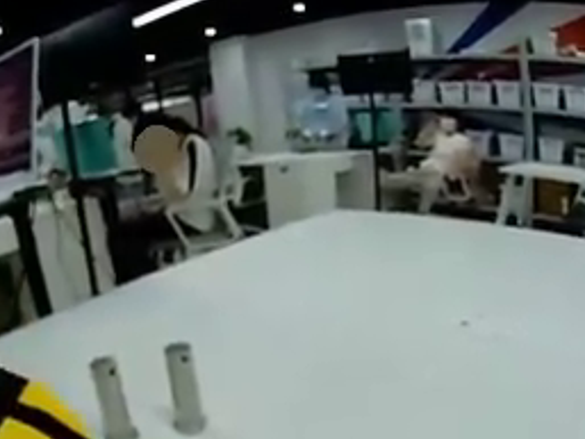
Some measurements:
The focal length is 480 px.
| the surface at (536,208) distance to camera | 455.1 centimetres |
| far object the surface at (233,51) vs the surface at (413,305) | the surface at (233,51) |
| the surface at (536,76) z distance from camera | 459.1 centimetres |
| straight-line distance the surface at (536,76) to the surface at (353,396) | 527.4 centimetres |
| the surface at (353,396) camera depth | 36.1 centimetres |
